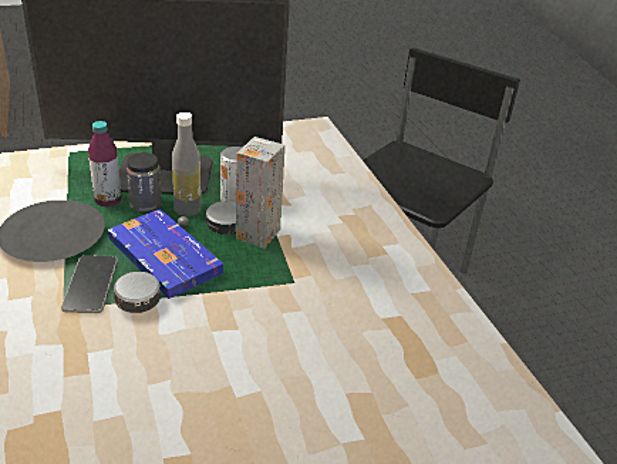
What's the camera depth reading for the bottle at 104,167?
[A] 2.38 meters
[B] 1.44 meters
B

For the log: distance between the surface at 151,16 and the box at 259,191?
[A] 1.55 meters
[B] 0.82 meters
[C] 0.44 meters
C

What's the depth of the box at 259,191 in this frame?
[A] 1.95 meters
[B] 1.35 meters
B

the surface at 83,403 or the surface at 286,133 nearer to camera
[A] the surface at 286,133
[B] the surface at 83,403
B

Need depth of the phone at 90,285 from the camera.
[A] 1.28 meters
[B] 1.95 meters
A

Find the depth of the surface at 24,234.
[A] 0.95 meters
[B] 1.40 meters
B

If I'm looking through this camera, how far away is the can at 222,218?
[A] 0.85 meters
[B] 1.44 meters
B

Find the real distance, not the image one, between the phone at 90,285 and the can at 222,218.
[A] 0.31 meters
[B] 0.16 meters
A

